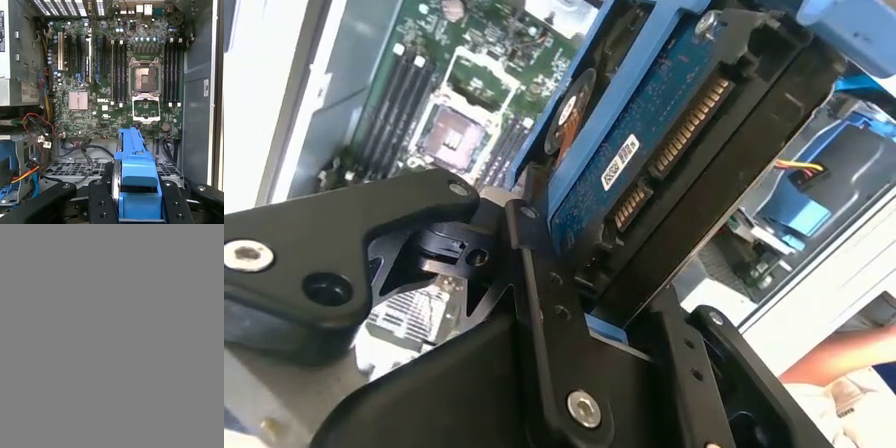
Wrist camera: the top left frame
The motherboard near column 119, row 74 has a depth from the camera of 439 mm.
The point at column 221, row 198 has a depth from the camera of 89 mm.
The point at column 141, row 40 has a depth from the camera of 426 mm.
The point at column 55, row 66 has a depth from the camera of 440 mm.
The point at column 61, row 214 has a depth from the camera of 94 mm.
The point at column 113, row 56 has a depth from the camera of 435 mm.
